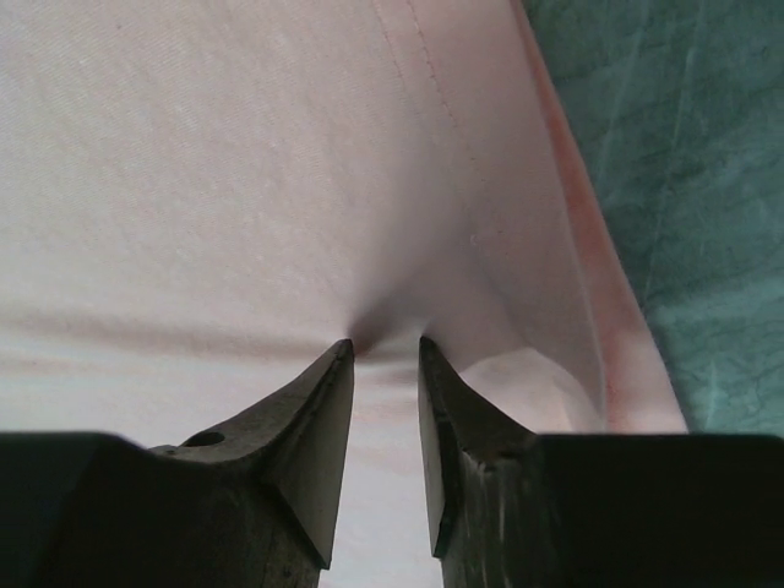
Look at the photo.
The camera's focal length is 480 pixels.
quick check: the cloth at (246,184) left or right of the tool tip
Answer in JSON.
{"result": "left"}
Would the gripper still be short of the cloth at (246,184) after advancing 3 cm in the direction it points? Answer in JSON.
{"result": false}
